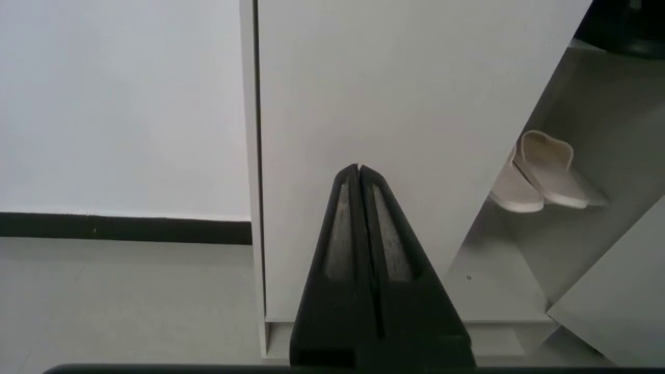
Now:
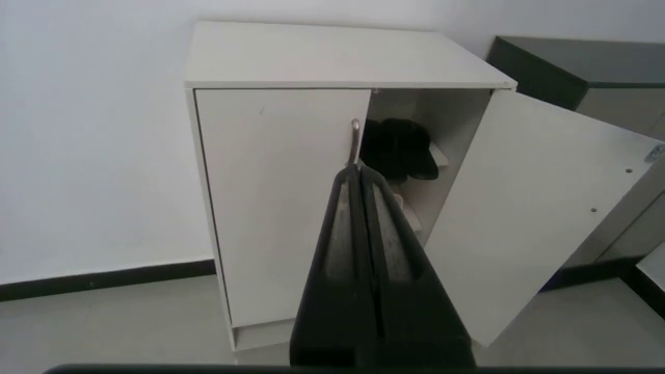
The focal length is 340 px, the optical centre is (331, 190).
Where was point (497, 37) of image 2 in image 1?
out of view
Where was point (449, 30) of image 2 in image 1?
out of view
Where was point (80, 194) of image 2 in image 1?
[122, 38]
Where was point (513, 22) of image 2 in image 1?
out of view
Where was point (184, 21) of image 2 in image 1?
out of view
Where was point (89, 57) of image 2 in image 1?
out of view
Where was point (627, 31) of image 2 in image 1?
out of view
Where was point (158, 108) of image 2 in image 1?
out of view
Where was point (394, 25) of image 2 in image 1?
out of view
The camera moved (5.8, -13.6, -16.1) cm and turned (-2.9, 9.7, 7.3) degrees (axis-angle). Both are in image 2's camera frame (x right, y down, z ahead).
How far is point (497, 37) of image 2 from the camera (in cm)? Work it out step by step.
In image 1: out of view, so can't triangulate
Depth ≈ 45.6 cm
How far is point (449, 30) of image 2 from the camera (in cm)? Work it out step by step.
In image 1: out of view, so can't triangulate
Depth ≈ 43.2 cm
